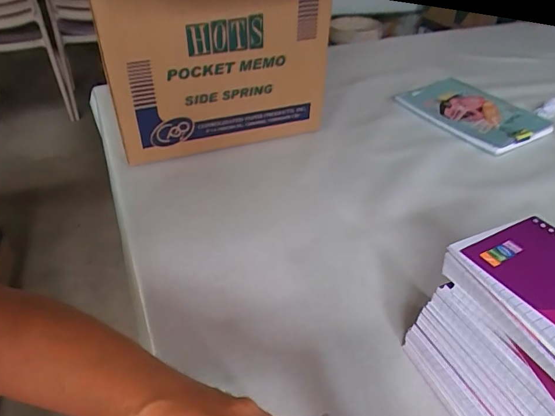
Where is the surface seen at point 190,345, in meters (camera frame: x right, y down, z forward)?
(-0.081, 0.128, 0.387)

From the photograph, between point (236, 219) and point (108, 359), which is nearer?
point (108, 359)

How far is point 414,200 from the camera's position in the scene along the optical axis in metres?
0.57

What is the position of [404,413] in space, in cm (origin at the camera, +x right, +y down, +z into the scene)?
(10.4, 16.8, 34.3)

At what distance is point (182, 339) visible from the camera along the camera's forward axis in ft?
1.28

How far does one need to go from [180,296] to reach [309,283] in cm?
13.7

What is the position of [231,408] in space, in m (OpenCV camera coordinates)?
(-0.025, 0.108, 0.224)

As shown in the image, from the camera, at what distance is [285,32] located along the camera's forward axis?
2.029 ft

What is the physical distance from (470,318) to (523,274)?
0.05 metres

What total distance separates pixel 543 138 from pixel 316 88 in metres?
0.41

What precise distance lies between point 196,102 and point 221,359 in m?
0.37

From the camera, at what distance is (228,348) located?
38.7 cm

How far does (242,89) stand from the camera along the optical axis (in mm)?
617

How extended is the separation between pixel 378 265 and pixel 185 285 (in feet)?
0.71

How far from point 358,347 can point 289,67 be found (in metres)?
0.42

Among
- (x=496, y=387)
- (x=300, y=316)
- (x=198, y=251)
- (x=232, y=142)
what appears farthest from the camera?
(x=232, y=142)

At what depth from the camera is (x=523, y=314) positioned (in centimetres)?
26.2

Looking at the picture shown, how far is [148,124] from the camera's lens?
0.61m

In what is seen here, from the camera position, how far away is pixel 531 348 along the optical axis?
0.850 feet

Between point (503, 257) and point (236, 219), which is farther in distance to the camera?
point (236, 219)

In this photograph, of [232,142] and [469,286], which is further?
[232,142]

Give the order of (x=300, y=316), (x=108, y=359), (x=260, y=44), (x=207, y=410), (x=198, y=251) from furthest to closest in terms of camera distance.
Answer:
1. (x=260, y=44)
2. (x=198, y=251)
3. (x=300, y=316)
4. (x=108, y=359)
5. (x=207, y=410)

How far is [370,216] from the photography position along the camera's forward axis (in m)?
0.53
